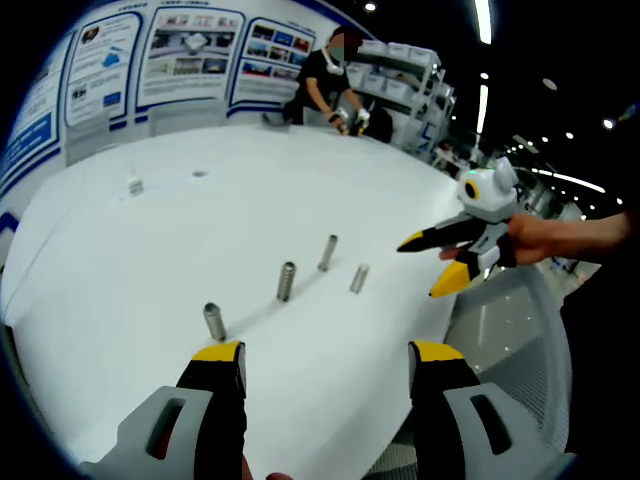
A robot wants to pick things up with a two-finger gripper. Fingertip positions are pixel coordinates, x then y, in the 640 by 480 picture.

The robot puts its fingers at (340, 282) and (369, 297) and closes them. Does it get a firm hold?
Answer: No

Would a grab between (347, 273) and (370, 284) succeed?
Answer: Yes

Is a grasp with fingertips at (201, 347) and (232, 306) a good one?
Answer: Yes

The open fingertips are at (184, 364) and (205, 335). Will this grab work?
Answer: No

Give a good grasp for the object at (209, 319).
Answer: [[198, 330], [233, 319]]

